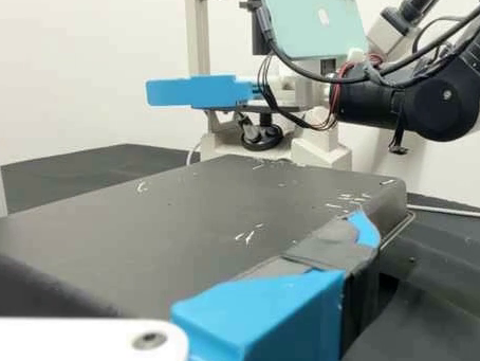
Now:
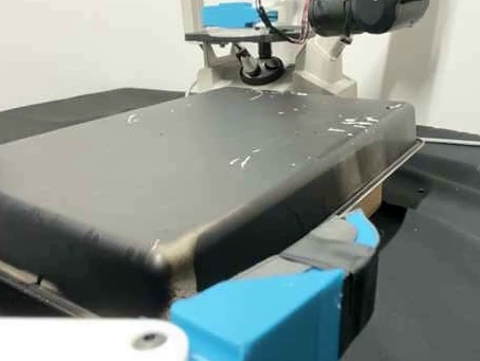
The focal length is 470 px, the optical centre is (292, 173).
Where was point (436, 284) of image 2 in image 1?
[426, 358]
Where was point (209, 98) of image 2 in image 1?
[214, 167]
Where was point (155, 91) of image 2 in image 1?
[156, 148]
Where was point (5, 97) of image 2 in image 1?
[11, 151]
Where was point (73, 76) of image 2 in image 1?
[78, 133]
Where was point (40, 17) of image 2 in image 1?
[52, 77]
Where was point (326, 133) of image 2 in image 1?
[324, 209]
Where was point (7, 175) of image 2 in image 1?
[28, 245]
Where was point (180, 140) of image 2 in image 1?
[188, 211]
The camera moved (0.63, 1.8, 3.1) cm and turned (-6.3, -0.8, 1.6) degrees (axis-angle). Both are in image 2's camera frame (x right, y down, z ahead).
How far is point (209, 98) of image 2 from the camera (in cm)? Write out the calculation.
Match in image 1: (214, 167)
Lens distortion: small
Corrected for the turn = (214, 167) rotated by (6.3, 0.8, -1.6) degrees = (219, 117)
Parallax in y = 117 - 98 = 19 px
Pixels from centre = 117 - 173 = -56 px
Depth = (focal length * move down - pixels from centre * move ahead) / parallax = (470 * 1.8 - (-56) * 3.1) / 19 = (846 - (-173.6)) / 19 = 1019.6 / 19 = 53.7 cm
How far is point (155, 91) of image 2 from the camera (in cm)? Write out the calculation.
Match in image 1: (156, 148)
Lens distortion: small
Corrected for the turn = (156, 148) rotated by (6.3, 0.8, -1.6) degrees = (160, 100)
Parallax in y = 100 - 91 = 9 px, too small to triangulate
Depth ≈ 117.4 cm
